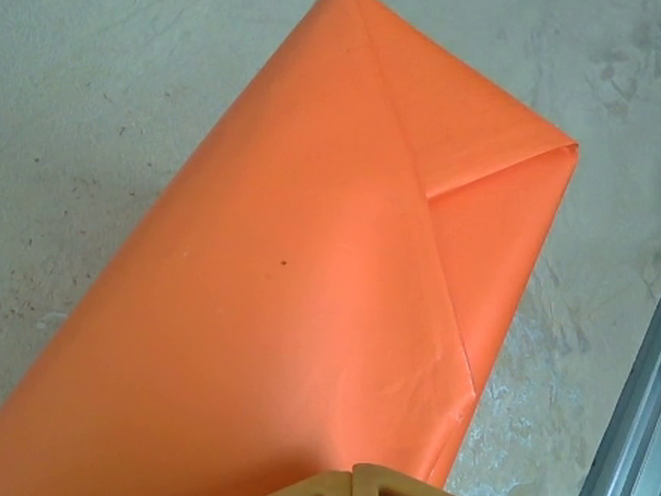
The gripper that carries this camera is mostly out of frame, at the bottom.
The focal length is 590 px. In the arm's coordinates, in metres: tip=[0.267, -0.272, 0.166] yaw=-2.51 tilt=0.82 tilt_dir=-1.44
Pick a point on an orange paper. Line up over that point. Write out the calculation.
Orange paper: at (299, 319)
Going straight down, the gripper lands at: (168, 450)
Gap right in the picture ≈ -0.009 m, after correcting for the viewing angle (in raw pixels, the point is right of the landing spot)
Gap up in the picture ≈ 0.028 m
Picture right, in the arm's axes = (cos(yaw), sin(yaw)) = (cos(-2.51), sin(-2.51)) = (-0.807, -0.590)
Picture up, in the arm's axes = (-sin(yaw), cos(yaw)) = (0.590, -0.807)
Move = gap right · picture right + gap up · picture up = -0.009 · (-0.807, -0.590) + 0.028 · (0.590, -0.807) = (0.024, -0.017) m
Target = tip + move = (0.267, -0.272) + (0.024, -0.017) = (0.291, -0.289) m
Length of the move = √(0.024² + (-0.017)²) = 0.029 m
Lined up already (within 0.02 m)? 0.029 ≥ 0.02, so no
